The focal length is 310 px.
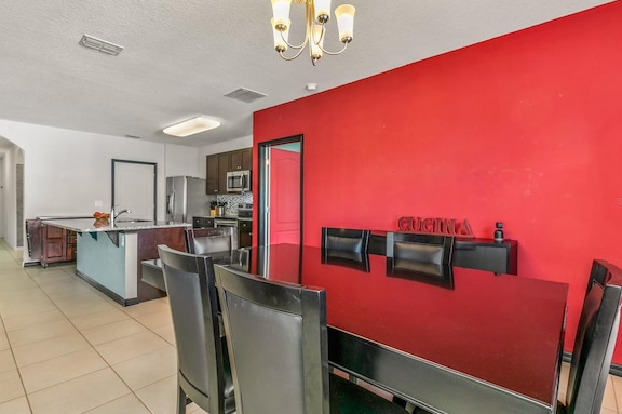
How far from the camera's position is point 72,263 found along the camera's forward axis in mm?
5976

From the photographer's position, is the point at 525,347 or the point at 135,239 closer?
the point at 525,347

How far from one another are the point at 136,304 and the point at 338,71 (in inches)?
139

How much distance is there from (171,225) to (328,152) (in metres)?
2.32

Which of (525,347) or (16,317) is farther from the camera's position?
(16,317)

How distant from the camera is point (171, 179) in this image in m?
7.28

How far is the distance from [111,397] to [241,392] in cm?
154

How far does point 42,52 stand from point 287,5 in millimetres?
2722

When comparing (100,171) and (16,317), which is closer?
(16,317)

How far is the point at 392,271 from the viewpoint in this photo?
5.99 feet

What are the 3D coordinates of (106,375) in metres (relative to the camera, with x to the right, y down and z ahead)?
(-1.44, 1.19, 2.20)

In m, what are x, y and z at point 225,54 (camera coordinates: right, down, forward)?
(-0.81, -1.43, 2.88)

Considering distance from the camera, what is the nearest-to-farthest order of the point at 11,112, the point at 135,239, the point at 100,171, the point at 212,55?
the point at 212,55
the point at 135,239
the point at 11,112
the point at 100,171

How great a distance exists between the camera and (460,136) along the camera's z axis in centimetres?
286

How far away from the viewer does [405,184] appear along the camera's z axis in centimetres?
322

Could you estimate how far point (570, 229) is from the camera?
7.70 feet

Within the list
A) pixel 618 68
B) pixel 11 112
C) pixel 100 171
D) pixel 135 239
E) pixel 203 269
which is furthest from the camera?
pixel 100 171

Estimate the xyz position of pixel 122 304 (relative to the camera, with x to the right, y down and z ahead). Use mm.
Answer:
(-2197, 1131, 3620)

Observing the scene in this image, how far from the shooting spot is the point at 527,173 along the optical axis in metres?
2.52

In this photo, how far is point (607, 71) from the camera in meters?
2.20

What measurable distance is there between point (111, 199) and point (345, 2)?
6.51 metres

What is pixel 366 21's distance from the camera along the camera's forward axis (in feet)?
7.67

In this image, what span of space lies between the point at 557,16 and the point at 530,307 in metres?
2.38
